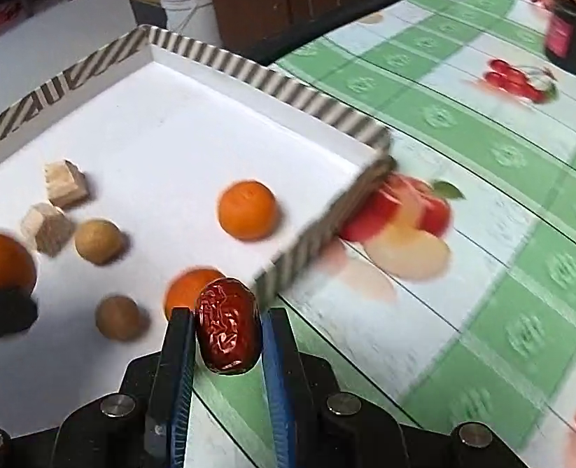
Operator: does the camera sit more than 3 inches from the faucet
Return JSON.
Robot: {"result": null}
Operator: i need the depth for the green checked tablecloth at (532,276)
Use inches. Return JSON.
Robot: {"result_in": 8.0}
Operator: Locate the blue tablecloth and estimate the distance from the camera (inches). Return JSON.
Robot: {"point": null, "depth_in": null}
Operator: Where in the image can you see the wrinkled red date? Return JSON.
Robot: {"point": [227, 325]}
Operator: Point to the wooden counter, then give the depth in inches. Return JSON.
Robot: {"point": null, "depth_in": null}
